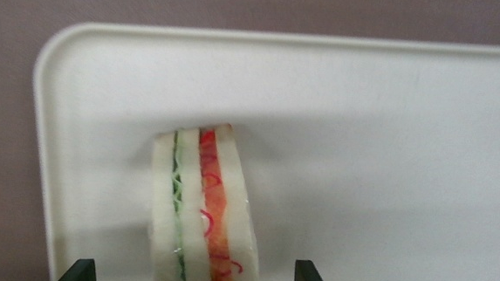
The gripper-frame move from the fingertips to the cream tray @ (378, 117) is 0.11 m to the right, 0.07 m up and 0.07 m forward.
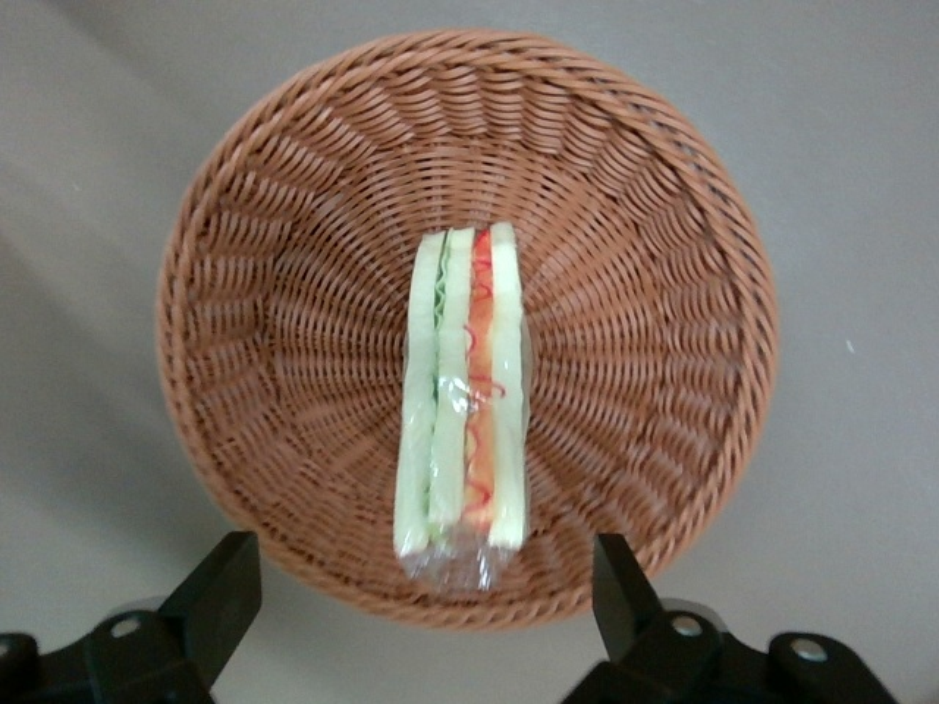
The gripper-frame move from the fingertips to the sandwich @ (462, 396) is 0.01 m to the right, 0.03 m up and 0.07 m forward.
